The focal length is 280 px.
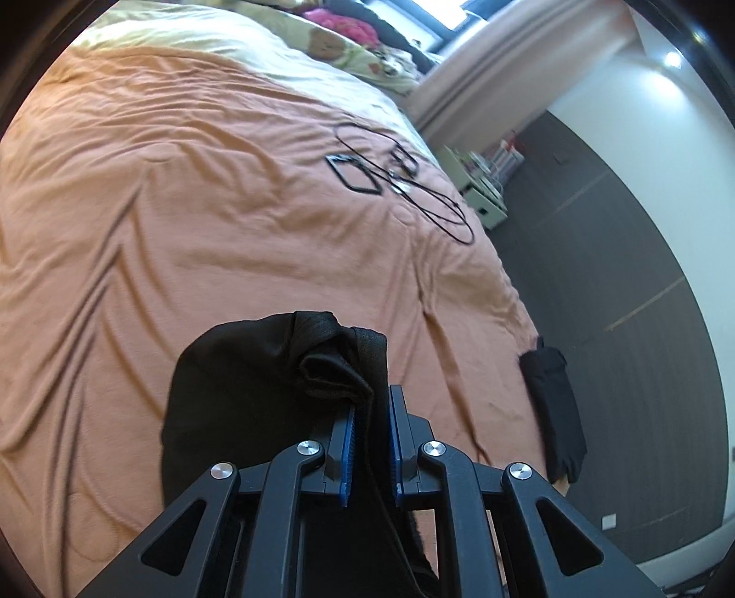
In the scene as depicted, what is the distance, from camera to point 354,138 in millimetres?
522

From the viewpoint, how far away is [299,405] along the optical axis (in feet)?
0.404

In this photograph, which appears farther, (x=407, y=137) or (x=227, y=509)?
(x=407, y=137)

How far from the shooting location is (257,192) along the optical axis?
11.34 inches

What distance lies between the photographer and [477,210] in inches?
54.17

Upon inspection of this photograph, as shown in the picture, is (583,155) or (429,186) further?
(583,155)

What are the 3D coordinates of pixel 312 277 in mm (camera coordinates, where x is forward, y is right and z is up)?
(298, -63, 44)

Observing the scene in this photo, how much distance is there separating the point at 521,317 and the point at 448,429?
0.449 meters

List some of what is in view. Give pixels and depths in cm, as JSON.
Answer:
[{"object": "bedspread", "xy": [183, 207], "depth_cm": 22.6}]

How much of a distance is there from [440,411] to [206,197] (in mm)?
358

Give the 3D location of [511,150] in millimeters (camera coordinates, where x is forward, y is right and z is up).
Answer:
(1287, 826, 982)

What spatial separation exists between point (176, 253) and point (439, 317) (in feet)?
1.111

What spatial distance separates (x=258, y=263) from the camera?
0.263 m

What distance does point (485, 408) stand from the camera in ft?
1.206

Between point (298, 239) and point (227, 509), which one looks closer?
point (227, 509)

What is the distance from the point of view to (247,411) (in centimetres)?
12.3

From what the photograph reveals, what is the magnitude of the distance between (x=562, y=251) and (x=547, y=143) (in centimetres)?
70.9

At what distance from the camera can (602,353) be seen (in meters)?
1.015
